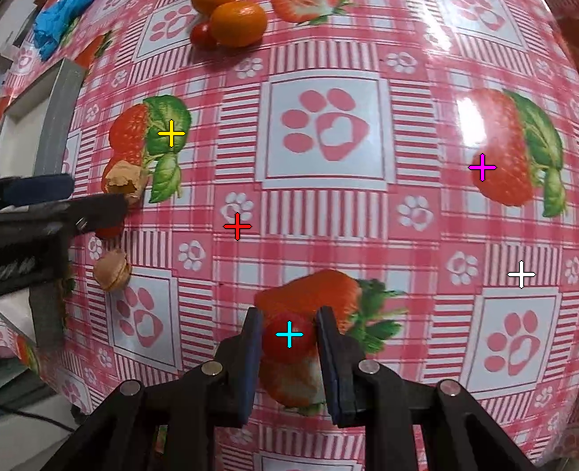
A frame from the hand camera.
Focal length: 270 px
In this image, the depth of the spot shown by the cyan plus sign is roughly one hundred nine millimetres.
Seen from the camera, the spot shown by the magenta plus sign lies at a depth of one hundred twenty-five millimetres.
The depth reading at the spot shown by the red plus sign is one hundred fifty-five millimetres.
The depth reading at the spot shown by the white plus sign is one hundred nineteen millimetres.
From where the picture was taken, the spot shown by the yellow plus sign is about one hundred sixty-six millimetres away.
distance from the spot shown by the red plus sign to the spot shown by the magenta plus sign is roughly one hundred forty-eight millimetres
